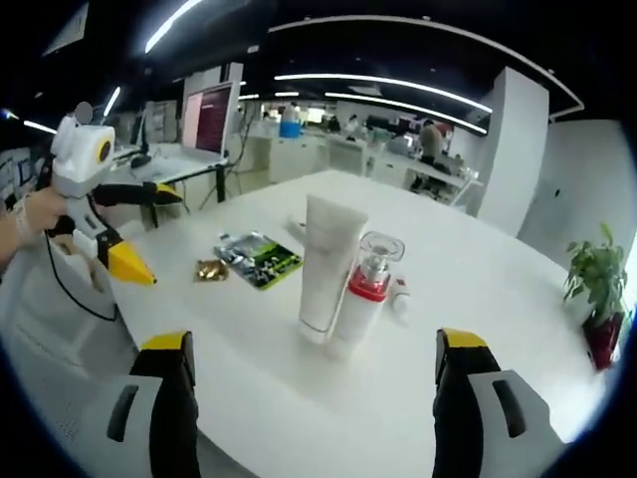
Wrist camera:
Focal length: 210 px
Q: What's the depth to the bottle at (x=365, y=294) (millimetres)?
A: ~179 millimetres.
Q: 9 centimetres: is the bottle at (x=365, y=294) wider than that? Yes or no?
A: No.
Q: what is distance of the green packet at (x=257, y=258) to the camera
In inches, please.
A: ~15.7 inches.
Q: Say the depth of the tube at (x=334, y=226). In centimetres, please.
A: ~18.3 centimetres.
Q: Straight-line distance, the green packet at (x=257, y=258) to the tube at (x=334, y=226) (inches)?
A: ~10.0 inches.
